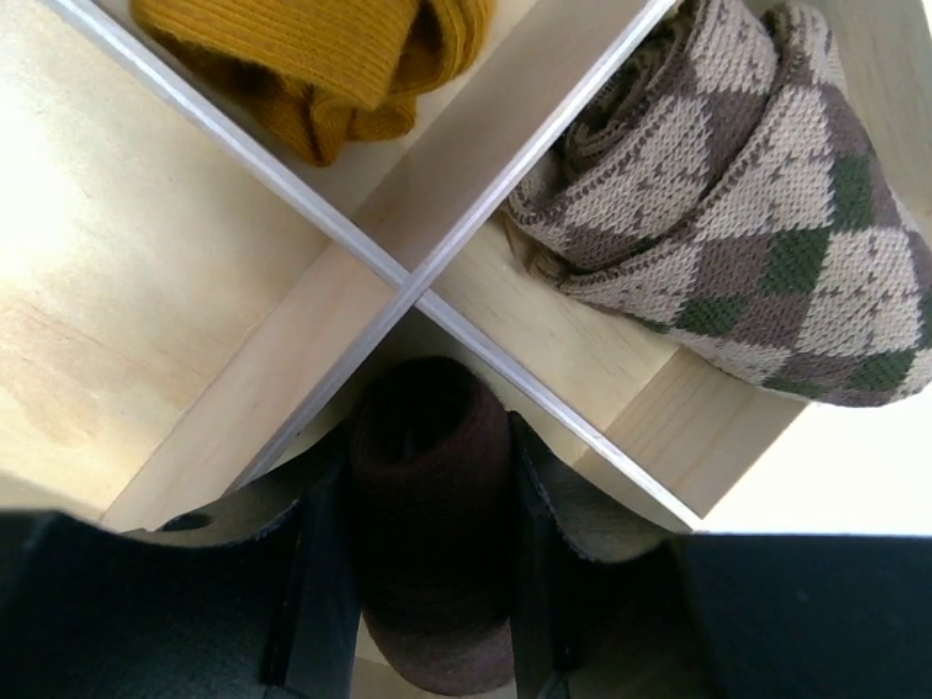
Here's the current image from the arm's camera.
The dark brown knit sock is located 18 millimeters from the end effector's fingertips.
